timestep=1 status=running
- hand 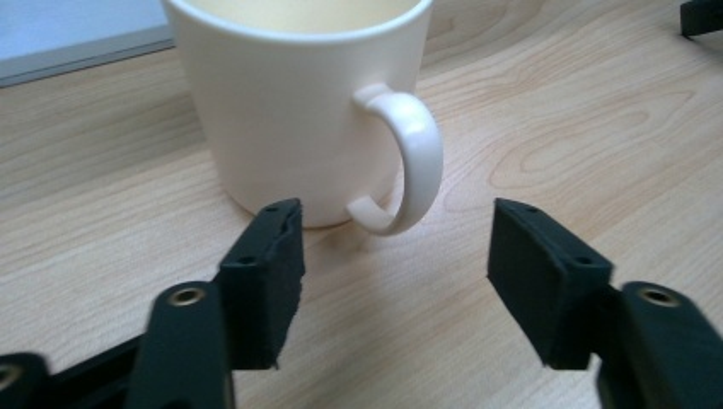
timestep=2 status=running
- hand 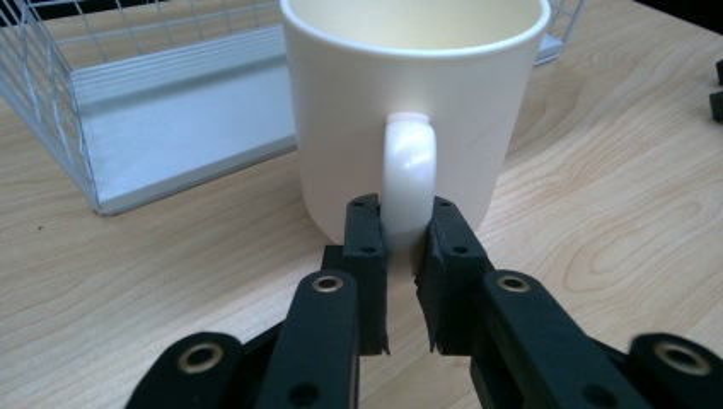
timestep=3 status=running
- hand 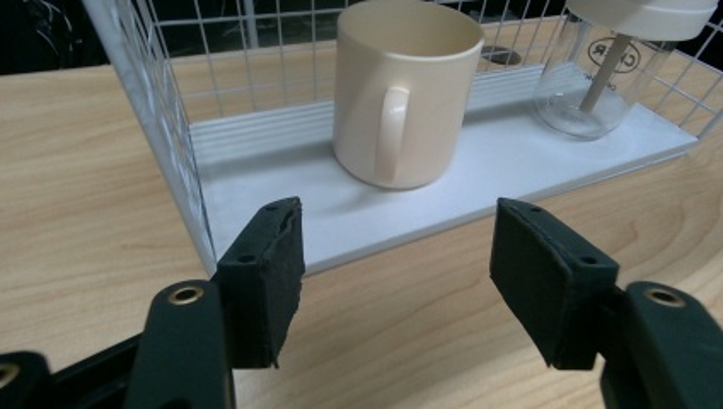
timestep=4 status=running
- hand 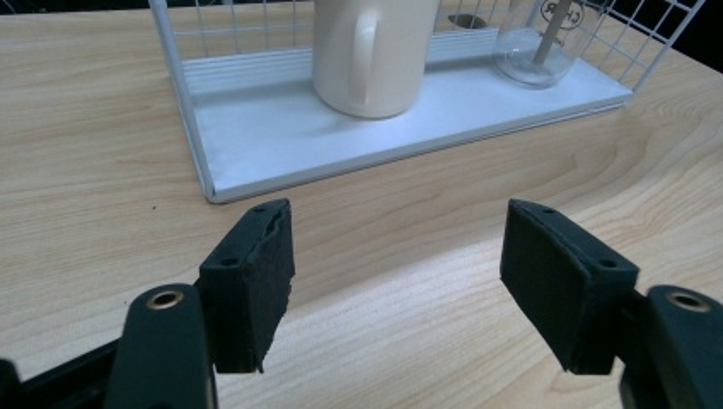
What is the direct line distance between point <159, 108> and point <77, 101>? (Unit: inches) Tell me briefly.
Roughly 2.3 inches in a straight line.
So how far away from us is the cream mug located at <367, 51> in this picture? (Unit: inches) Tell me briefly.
8.2 inches from the camera.
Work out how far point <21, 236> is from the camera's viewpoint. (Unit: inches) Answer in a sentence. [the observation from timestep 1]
That's 5.8 inches.
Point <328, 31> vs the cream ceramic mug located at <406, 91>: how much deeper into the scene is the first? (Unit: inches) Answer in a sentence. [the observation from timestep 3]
Point <328, 31> sits 69.7 inches further back.
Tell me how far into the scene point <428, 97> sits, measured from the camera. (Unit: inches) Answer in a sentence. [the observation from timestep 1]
Point <428, 97> sits about 8.4 inches away.
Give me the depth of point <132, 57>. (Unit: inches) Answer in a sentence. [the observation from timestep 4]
Its depth is about 12.4 inches.
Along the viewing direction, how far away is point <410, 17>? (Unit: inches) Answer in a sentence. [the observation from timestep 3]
Point <410, 17> sits about 8.9 inches away.
